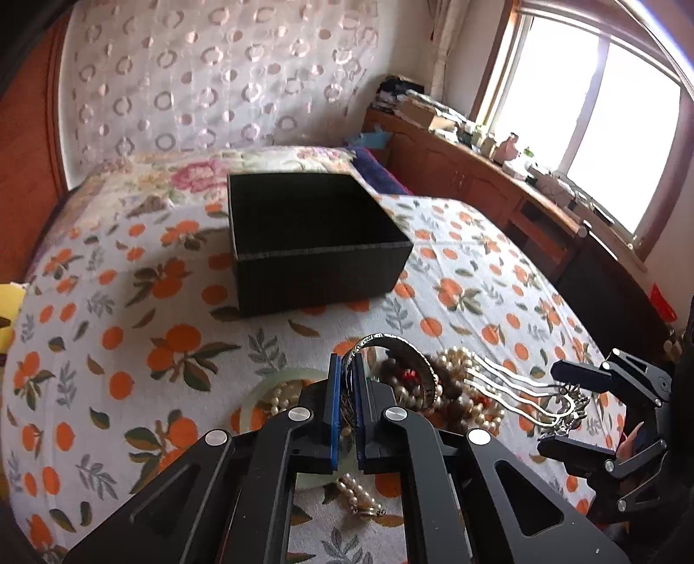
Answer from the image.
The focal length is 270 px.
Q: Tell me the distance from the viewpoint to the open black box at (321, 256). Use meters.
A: 0.164 m
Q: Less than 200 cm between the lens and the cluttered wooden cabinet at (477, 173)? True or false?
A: True
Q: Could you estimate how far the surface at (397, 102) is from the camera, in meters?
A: 1.647 m
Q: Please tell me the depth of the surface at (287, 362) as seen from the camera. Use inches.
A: 6.6 in
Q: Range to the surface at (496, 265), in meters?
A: 0.321 m
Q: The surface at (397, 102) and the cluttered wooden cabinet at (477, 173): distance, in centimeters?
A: 98.5 cm
